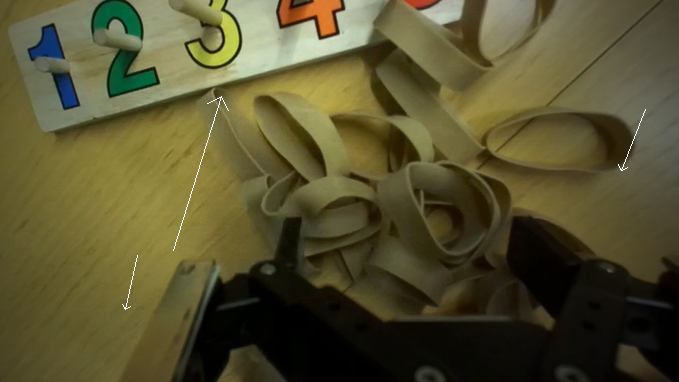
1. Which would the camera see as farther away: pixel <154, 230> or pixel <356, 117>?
pixel <154, 230>
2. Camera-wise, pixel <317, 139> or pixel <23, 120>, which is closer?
pixel <317, 139>
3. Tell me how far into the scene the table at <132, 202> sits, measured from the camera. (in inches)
8.2 inches
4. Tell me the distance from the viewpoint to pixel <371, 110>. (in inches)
6.9 inches
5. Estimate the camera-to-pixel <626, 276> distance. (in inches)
4.1 inches
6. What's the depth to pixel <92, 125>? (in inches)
8.1 inches
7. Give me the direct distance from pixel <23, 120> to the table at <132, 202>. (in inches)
3.0 inches
